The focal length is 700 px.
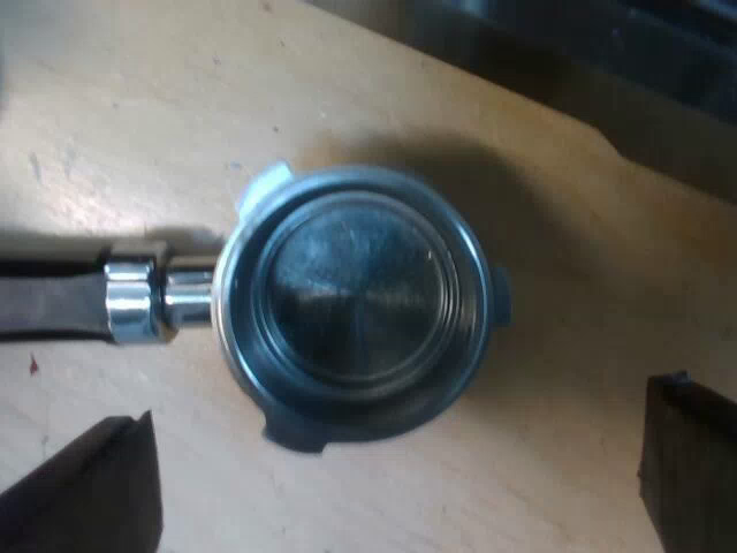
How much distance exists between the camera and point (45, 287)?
170 mm

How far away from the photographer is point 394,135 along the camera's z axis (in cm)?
17.9

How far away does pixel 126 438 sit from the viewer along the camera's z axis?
0.320 ft

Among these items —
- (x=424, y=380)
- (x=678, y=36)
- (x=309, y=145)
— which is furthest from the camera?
(x=309, y=145)

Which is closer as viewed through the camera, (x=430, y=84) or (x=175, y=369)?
(x=430, y=84)

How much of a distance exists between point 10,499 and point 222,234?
113 mm

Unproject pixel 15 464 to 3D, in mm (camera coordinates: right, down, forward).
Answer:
(-106, 51, 207)

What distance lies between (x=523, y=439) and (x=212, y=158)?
0.113m

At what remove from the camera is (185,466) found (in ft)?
0.664

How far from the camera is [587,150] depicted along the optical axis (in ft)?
0.581

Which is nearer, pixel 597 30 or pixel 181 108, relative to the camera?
pixel 597 30

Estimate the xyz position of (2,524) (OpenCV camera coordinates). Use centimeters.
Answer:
(-4.0, 2.5, 7.6)

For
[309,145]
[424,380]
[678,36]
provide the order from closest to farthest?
[678,36] < [424,380] < [309,145]

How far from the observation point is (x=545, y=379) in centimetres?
19.0

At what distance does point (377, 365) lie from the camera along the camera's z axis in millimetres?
167

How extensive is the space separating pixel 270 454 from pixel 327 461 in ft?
0.054

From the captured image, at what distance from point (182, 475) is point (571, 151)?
0.139 m

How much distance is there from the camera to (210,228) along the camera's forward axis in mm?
188

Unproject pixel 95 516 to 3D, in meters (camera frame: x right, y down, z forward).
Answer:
(-0.035, 0.028, 0.087)

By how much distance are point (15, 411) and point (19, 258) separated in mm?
54

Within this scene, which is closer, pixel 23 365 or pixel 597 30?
pixel 597 30

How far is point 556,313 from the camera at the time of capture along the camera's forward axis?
18.6 centimetres
